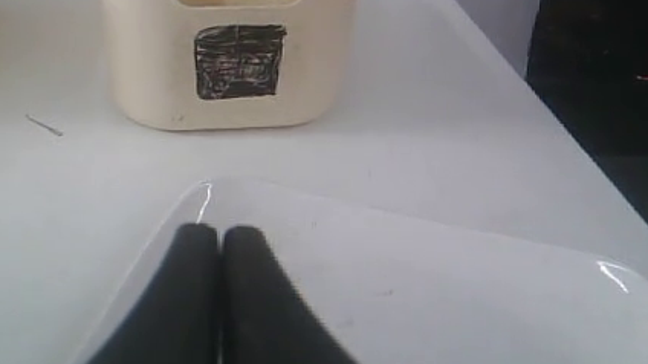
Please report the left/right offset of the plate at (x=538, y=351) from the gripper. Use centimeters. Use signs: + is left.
-13.9
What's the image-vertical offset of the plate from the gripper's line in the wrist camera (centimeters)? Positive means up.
-14.8
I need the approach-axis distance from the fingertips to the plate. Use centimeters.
15.8
